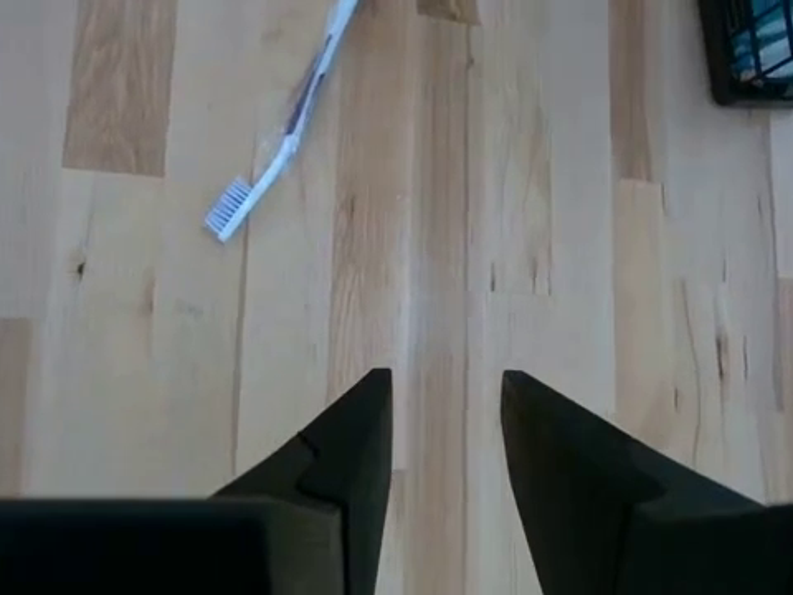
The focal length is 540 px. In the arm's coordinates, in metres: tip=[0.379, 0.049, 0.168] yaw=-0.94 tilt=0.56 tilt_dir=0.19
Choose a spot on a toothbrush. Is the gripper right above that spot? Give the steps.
Toothbrush: at (240, 197)
Spot straight below the gripper: (328, 380)
Offset right in the picture ≈ -0.048 m
Offset up in the picture ≈ 0.092 m
Picture right, in the arm's axes = (cos(yaw), sin(yaw)) = (cos(-0.94), sin(-0.94)) = (0.590, -0.808)
Picture up, in the arm's axes = (-sin(yaw), cos(yaw)) = (0.808, 0.590)
Move = offset right × picture right + offset up × picture up = -0.048 × (0.590, -0.808) + 0.092 × (0.808, 0.590) = (0.046, 0.093) m
New position = tip + move = (0.379, 0.049) + (0.046, 0.093) = (0.425, 0.142) m
Distance to move = √(0.046² + 0.093²) = 0.104 m
Lined up (within 0.02 m)? 0.104 ≥ 0.02, so no
